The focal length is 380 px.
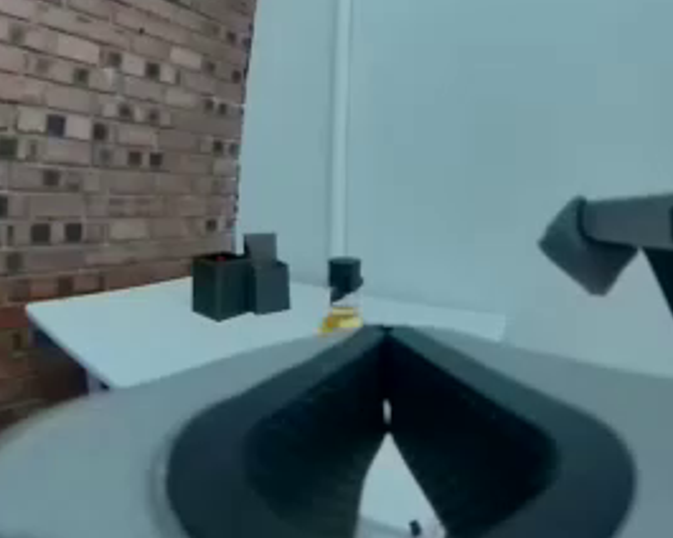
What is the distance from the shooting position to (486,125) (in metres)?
0.739

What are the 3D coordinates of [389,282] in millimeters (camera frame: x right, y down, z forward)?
(126, 35, 933)

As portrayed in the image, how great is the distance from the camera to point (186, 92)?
934 mm

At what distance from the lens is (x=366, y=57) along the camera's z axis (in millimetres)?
856

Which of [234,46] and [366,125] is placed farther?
[234,46]

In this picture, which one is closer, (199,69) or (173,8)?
(173,8)

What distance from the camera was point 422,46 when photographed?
77.4 cm

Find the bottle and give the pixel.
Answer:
[341, 305]

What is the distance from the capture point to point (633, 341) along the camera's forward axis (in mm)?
669

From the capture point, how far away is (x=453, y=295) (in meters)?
0.854

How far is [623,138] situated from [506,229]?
302 mm

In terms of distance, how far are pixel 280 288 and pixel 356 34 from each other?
26.15 inches

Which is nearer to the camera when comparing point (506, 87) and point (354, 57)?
point (506, 87)

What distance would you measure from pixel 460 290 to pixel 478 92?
442mm

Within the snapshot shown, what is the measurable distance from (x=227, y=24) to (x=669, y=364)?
1412mm

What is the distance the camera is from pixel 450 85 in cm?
76.1

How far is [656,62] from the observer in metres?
0.521

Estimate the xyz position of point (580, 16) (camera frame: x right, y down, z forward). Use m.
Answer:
(0.509, -0.488, 0.575)
